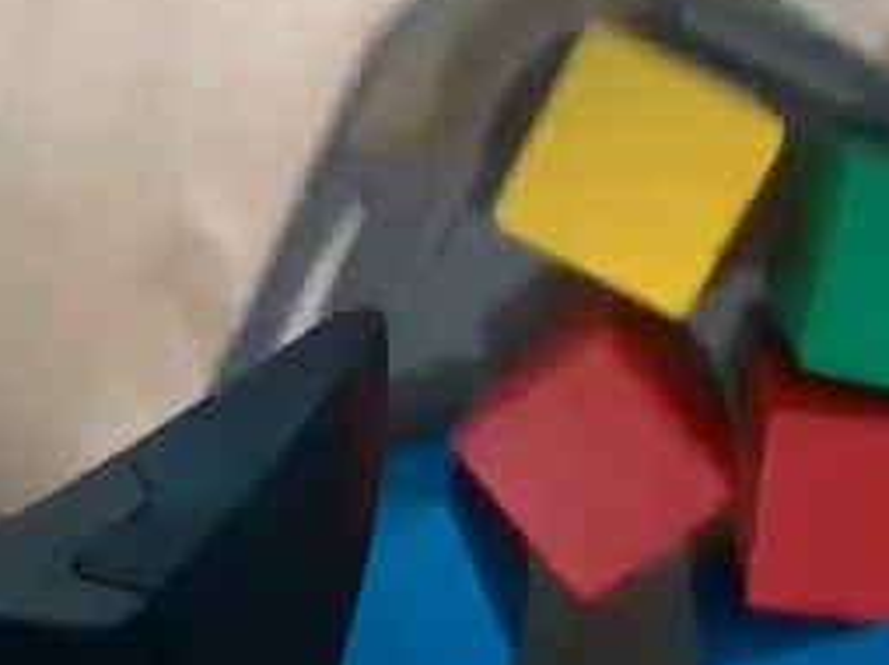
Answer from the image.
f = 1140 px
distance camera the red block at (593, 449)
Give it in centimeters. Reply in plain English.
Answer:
16.1 cm, roughly.
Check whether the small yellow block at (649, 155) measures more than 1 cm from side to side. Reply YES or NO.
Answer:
YES
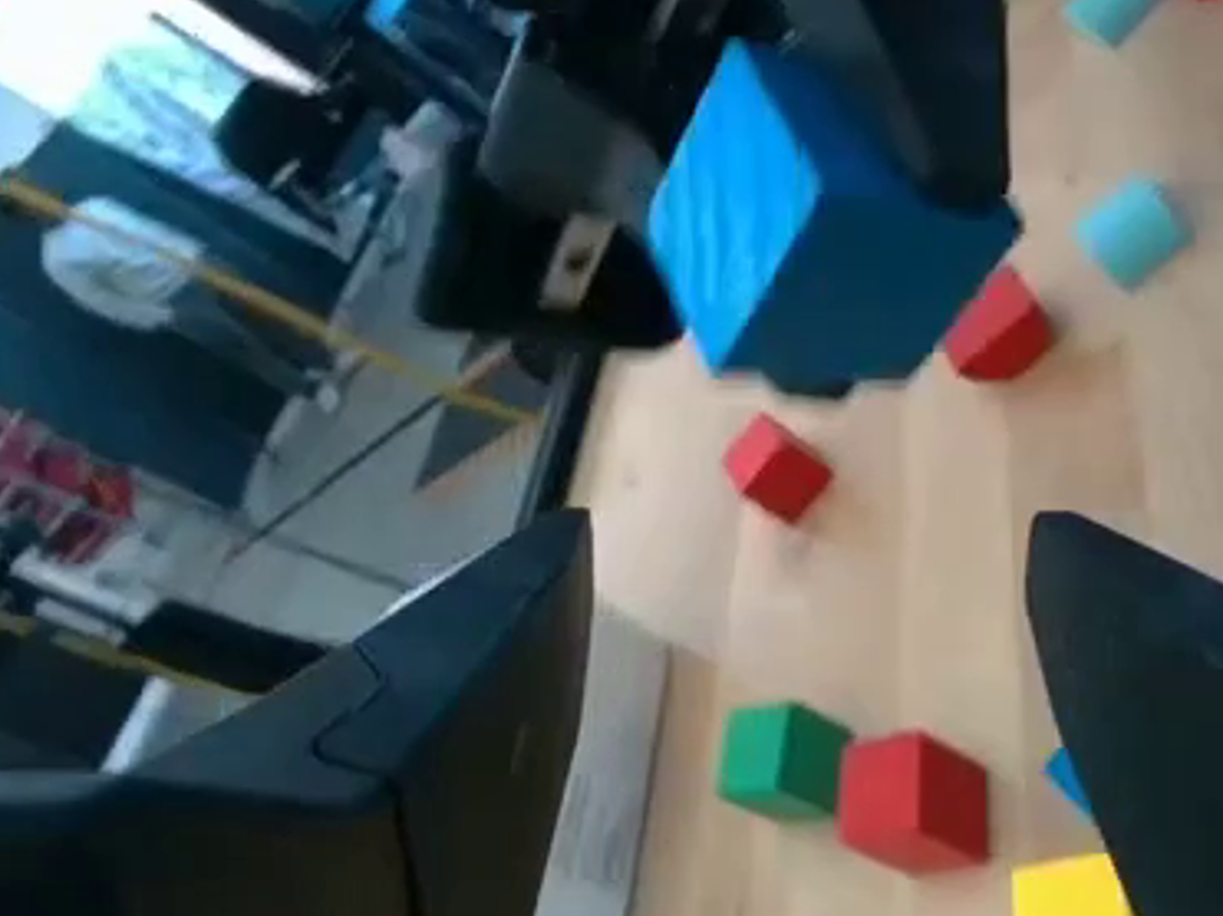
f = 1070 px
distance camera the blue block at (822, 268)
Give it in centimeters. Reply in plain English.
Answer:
11.9 cm, roughly.
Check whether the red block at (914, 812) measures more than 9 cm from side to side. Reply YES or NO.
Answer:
NO
